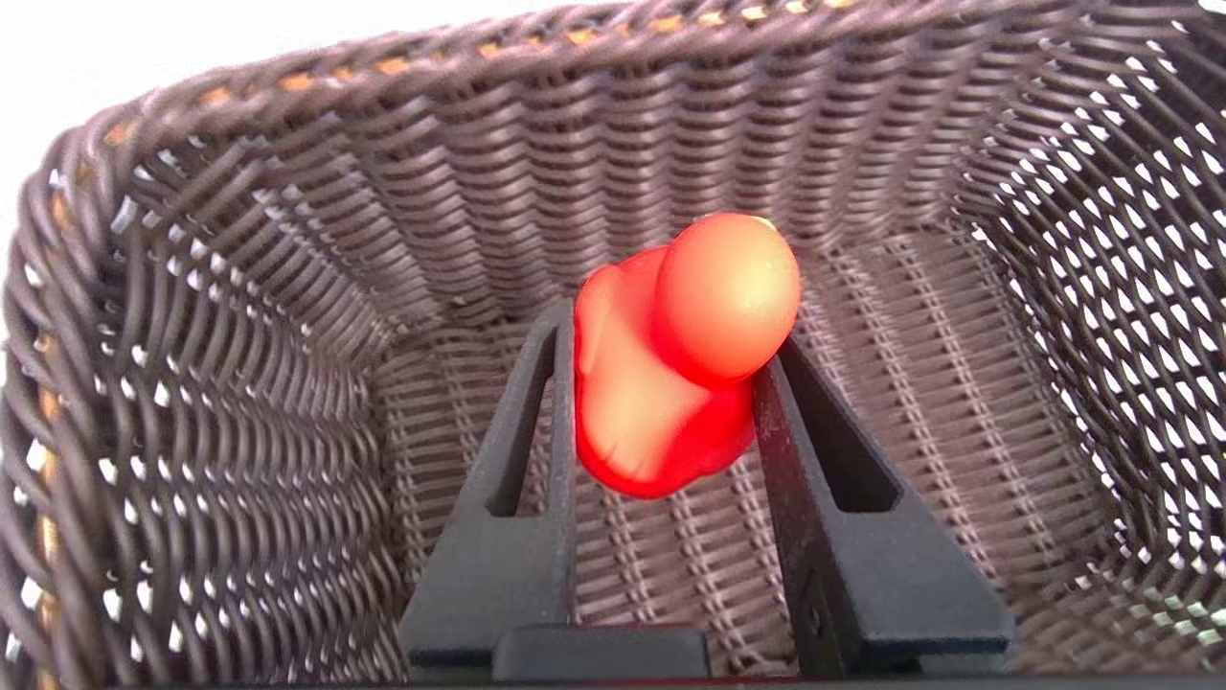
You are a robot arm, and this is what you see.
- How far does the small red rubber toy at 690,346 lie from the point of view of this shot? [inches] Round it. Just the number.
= 4
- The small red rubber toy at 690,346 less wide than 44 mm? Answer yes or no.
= Yes.
